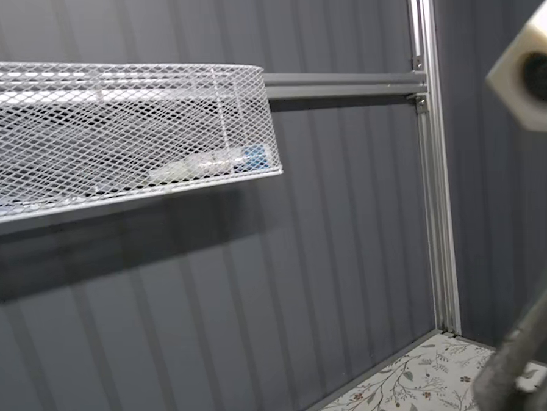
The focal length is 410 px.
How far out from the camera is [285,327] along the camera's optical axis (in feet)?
2.088

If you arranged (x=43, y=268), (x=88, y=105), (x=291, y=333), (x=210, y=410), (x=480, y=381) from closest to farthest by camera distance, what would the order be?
(x=480, y=381) → (x=88, y=105) → (x=43, y=268) → (x=210, y=410) → (x=291, y=333)

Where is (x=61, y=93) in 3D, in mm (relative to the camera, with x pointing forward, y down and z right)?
(417, -83, -168)

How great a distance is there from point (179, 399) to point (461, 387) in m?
0.407

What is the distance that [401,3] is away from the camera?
74.1 centimetres

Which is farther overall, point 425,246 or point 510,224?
point 425,246

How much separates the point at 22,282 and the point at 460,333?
2.382 feet

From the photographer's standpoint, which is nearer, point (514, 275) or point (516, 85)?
point (516, 85)

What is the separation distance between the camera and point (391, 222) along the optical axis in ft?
2.427

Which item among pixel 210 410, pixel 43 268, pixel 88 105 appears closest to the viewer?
pixel 88 105

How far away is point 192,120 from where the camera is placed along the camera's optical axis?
444 millimetres

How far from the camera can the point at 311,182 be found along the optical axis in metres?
0.656

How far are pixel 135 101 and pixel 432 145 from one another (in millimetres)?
529

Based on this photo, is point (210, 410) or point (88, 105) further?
point (210, 410)

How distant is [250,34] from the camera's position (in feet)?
2.000

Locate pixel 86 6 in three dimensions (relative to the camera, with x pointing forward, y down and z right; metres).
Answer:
(0.523, -0.188, -0.182)

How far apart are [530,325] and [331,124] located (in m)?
0.573

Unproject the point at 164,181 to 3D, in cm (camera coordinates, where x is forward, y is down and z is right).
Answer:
(43.0, -1.7, -9.4)

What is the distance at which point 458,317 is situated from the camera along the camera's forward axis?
780 mm

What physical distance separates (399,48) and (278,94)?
0.282 m

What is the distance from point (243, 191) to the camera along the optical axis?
23.81 inches

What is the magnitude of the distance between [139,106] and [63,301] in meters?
0.223

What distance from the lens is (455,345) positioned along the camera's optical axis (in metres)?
0.684
